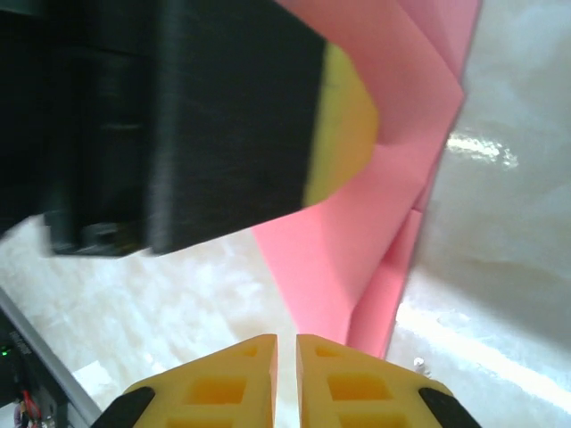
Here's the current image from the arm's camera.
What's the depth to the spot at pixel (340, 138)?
Looking through the camera, the spot at pixel (340, 138) is about 83 millimetres away.
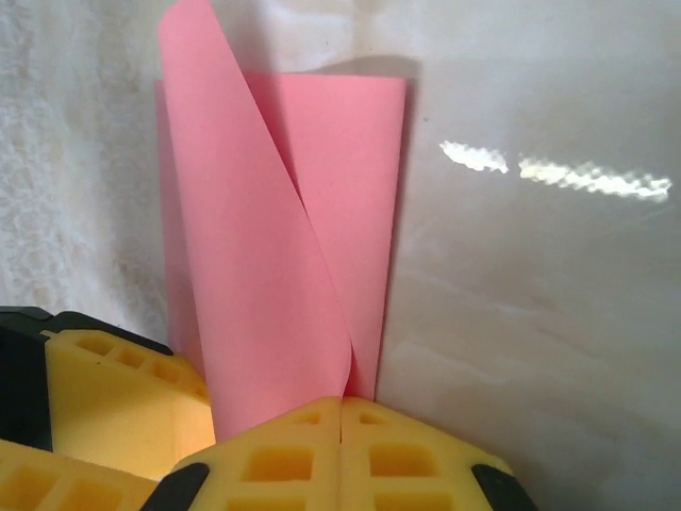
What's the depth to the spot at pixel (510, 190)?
Looking through the camera, the spot at pixel (510, 190) is about 60 millimetres away.
